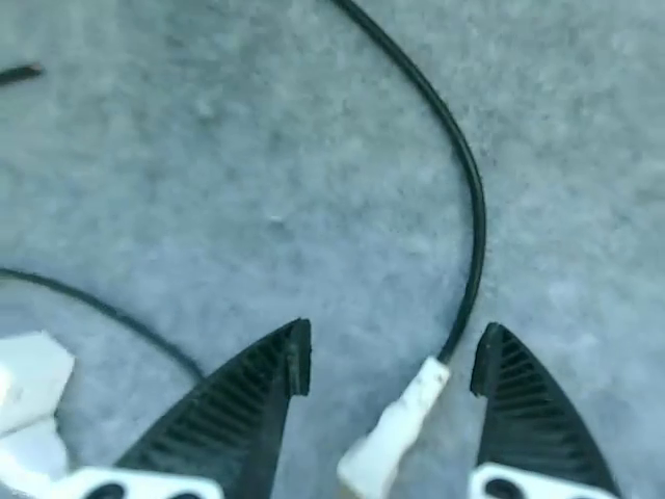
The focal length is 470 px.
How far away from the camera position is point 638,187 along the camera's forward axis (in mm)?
115

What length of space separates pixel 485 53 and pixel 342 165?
4.8 cm

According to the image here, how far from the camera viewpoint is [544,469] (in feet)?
0.26

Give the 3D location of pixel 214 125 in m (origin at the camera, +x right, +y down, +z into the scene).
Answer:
(-0.040, -0.039, 0.146)

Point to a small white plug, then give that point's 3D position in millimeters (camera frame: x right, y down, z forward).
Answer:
[400,436], at (16, 52, 132)

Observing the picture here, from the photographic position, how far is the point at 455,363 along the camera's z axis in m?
0.13

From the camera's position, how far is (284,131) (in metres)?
0.14

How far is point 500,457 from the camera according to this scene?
8.0cm

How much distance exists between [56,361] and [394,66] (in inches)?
5.93

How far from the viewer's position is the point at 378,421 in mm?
137

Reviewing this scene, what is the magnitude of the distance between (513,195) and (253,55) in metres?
0.09

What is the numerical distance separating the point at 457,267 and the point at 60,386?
0.14 meters

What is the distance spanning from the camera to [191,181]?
15.0cm

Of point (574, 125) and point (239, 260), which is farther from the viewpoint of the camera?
point (239, 260)

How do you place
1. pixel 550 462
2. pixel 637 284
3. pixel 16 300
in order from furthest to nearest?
1. pixel 16 300
2. pixel 637 284
3. pixel 550 462

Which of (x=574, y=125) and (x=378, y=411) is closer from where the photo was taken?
(x=574, y=125)

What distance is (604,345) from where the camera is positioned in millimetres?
120

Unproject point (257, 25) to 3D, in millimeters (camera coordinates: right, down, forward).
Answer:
(-26, -67, 140)
